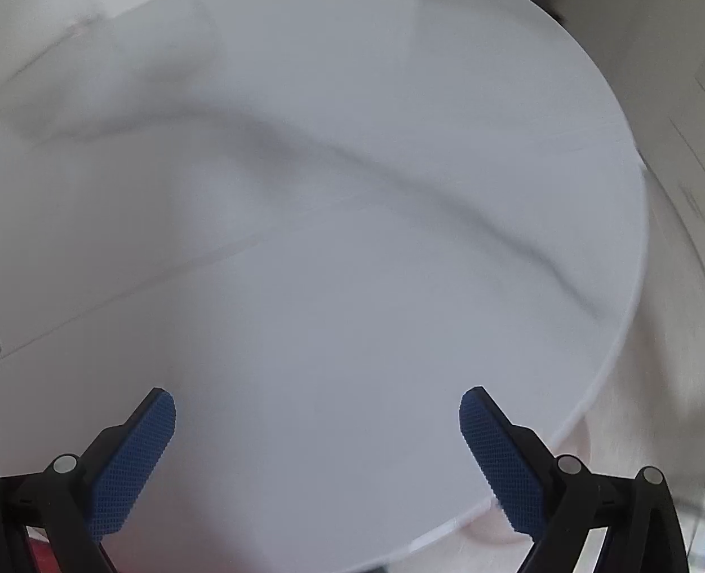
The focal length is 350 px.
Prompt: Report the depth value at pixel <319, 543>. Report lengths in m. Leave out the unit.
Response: 0.178

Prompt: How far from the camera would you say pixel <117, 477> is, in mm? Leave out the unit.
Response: 61

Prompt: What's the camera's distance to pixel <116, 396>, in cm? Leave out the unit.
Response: 20.6

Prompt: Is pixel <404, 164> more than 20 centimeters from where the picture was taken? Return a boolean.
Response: true

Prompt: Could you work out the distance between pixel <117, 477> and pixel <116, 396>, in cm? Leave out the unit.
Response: 18.9

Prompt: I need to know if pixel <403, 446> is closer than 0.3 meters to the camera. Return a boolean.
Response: true

